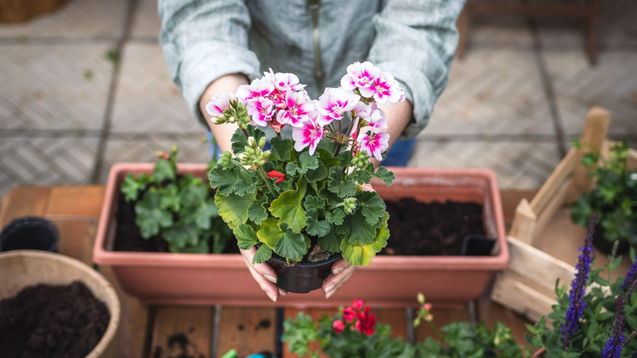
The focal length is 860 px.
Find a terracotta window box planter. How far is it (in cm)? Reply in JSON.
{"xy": [367, 281], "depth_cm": 148.1}
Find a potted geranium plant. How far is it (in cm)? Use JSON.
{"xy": [306, 173], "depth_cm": 110.2}
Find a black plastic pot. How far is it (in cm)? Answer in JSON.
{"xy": [301, 274], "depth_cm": 117.5}
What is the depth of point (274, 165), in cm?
110.8
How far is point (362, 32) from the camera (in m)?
1.490
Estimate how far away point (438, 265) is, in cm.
143.9
